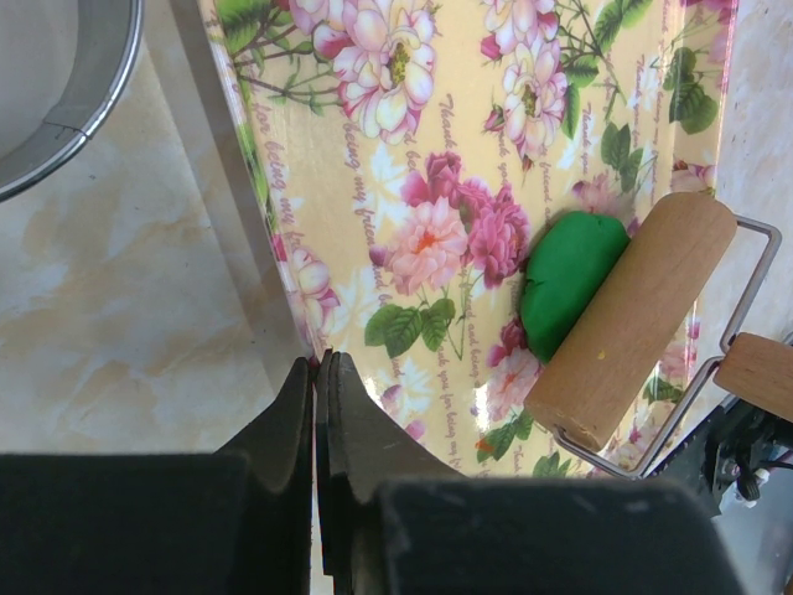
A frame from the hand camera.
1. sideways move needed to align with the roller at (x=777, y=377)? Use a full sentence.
The TCP must translate sideways to align with the roller at (x=777, y=377), by 0.146 m to the right.
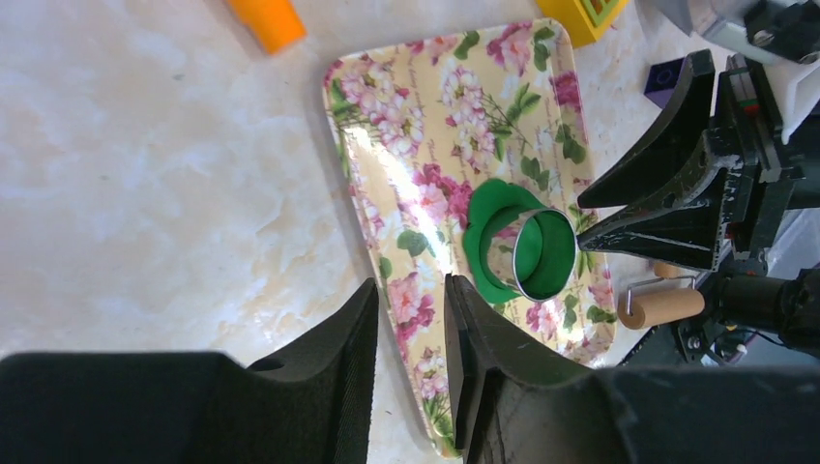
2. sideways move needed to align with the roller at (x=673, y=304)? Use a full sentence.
The TCP must translate sideways to align with the roller at (x=673, y=304), by 0.259 m to the right.
